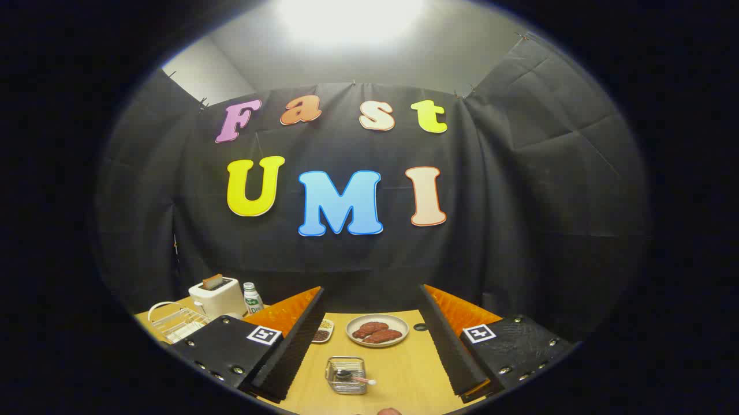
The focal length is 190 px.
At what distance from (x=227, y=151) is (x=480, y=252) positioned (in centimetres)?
134.7

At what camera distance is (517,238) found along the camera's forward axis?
622 millimetres

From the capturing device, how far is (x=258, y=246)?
0.687 m

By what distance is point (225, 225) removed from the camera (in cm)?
66.8

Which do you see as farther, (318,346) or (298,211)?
(298,211)

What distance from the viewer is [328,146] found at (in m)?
0.750

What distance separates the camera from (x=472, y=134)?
797mm

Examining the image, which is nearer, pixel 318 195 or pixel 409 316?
pixel 409 316

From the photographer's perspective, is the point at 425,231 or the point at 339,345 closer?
the point at 339,345

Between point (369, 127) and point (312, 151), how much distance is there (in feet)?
0.952

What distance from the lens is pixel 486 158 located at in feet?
2.519

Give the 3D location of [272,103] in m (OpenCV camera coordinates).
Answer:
(-0.544, -0.685, 0.725)

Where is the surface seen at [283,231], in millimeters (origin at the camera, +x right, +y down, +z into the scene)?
(-373, 79, 706)

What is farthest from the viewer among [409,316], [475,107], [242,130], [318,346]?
[475,107]

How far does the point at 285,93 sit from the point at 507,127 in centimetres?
115.0

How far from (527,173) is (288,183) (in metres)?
0.983

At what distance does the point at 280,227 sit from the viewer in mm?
706

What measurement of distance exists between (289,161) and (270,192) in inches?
6.91

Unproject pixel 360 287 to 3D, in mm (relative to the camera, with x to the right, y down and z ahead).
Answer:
(-59, 345, 729)

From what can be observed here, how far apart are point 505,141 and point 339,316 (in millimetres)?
1099

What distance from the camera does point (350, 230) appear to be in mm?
740

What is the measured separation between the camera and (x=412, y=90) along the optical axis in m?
0.828

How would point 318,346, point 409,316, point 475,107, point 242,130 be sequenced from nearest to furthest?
point 318,346 → point 409,316 → point 242,130 → point 475,107
